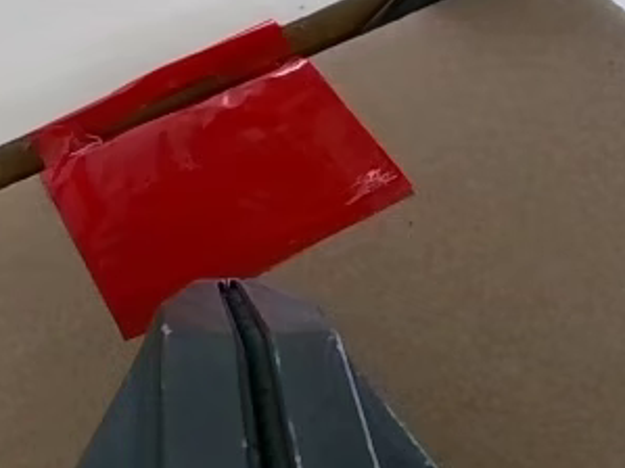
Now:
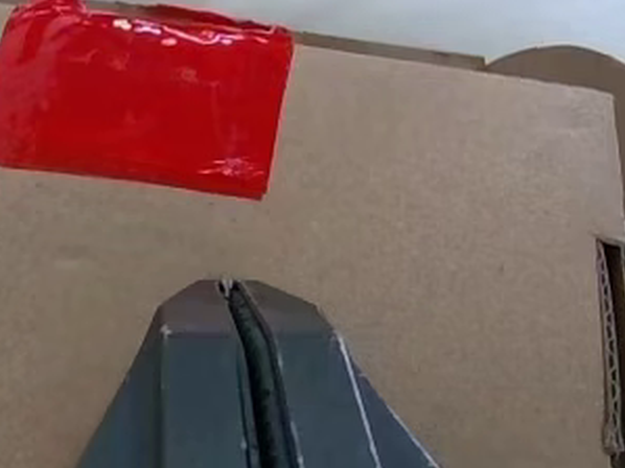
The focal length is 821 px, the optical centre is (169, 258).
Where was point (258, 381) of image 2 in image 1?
on the gripper
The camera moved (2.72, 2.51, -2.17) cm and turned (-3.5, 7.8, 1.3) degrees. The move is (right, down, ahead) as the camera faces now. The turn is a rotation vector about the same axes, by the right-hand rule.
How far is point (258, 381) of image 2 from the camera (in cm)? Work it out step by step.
In image 1: it moves with the camera, so can't triangulate
Estimated depth ≈ 7.2 cm
